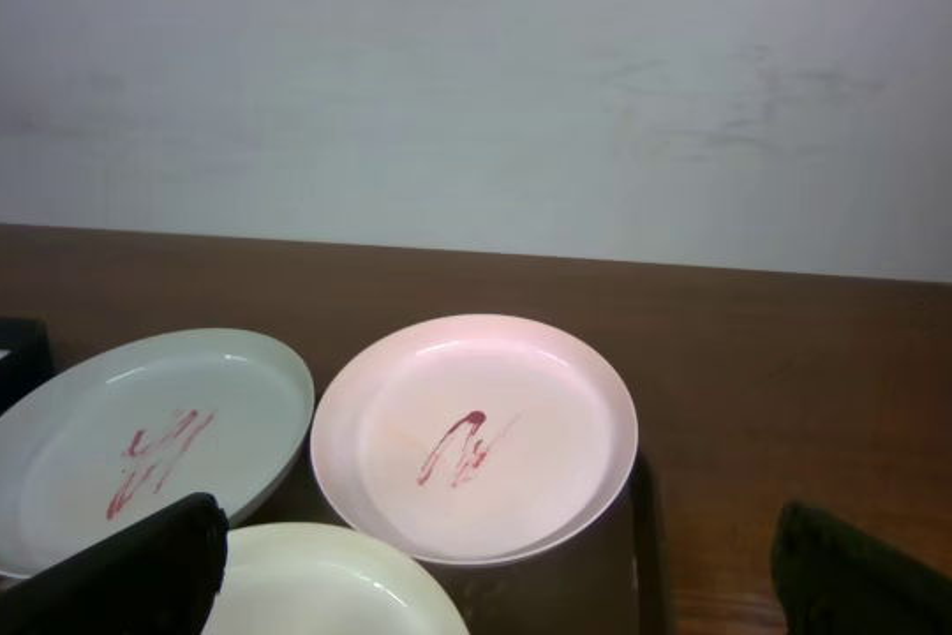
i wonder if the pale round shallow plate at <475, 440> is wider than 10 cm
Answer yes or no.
Yes.
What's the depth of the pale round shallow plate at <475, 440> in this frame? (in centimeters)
Estimated at 34.6 cm.
